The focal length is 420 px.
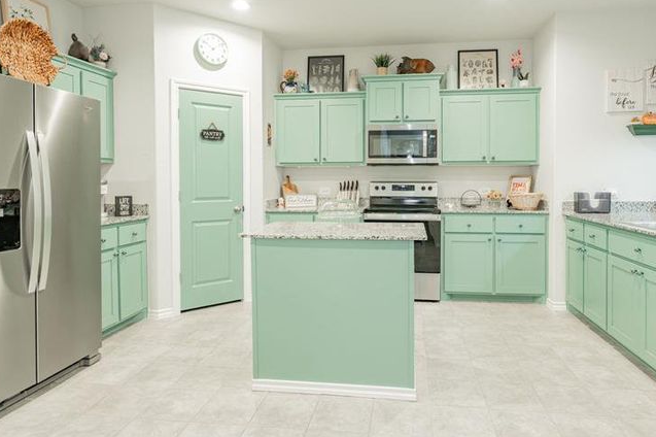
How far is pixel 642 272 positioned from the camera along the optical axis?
262cm

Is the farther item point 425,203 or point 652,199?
point 425,203

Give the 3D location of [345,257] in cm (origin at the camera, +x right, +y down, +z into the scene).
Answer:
(11, 22, 247)

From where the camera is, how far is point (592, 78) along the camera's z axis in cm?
371

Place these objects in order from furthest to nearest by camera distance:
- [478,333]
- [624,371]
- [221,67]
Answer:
[221,67] > [478,333] > [624,371]

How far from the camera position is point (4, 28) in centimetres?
242

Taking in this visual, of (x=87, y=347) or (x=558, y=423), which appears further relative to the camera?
(x=87, y=347)

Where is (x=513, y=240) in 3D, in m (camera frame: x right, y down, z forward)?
(1.87, 0.21, 4.15)

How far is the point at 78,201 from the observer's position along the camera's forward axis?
110 inches

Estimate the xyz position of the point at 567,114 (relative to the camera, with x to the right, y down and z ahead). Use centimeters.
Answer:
(227, -98, 378)

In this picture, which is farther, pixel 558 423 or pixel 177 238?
pixel 177 238

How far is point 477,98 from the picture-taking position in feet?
14.3

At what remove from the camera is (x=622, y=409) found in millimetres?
2291

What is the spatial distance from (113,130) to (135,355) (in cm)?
197

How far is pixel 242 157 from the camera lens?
14.1ft

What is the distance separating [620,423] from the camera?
217 centimetres

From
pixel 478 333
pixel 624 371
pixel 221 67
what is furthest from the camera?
pixel 221 67

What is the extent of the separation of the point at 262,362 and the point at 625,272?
2499 millimetres

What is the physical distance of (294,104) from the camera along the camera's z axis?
15.7ft

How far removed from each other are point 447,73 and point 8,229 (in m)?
4.09

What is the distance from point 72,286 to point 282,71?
333 centimetres

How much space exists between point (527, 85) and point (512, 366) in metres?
2.92

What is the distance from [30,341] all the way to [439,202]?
3.79 metres
